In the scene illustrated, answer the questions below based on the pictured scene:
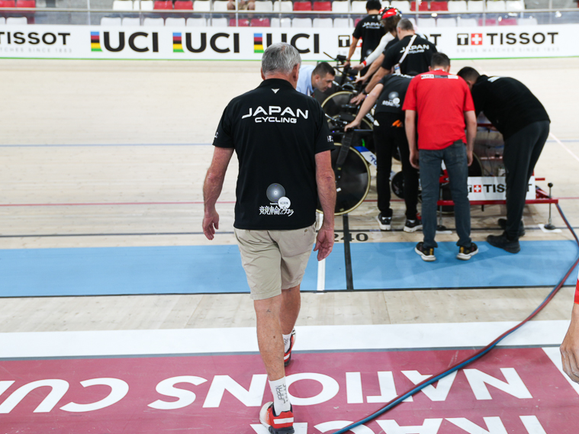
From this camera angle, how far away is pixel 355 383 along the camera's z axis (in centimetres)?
334

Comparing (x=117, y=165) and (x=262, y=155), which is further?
(x=117, y=165)

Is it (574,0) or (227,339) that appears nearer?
(227,339)

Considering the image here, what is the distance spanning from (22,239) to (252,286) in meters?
3.24

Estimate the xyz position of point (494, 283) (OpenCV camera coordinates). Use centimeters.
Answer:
(132, 41, 444)

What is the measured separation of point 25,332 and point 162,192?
112 inches

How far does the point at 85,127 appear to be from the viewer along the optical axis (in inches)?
363

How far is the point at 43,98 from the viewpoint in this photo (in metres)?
11.0

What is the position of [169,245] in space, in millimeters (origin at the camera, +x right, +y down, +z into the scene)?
(-866, 194, 5427)

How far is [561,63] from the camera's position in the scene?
43.1 feet

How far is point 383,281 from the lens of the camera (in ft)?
14.9

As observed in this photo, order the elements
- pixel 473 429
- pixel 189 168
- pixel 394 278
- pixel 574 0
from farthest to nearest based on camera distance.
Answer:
pixel 574 0 > pixel 189 168 > pixel 394 278 > pixel 473 429

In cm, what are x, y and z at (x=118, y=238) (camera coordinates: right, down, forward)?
(-128, 14, 563)

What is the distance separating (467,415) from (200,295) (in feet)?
6.48

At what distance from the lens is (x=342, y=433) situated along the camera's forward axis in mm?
2934

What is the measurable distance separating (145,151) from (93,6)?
25.8ft

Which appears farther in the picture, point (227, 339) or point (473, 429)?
point (227, 339)

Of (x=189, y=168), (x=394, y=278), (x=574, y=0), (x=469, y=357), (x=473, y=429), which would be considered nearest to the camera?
(x=473, y=429)

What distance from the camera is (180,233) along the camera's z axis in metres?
5.71

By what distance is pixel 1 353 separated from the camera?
3.79m

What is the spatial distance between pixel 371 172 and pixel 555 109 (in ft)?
14.5

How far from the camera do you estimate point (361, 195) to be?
5.65m

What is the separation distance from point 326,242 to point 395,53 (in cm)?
278
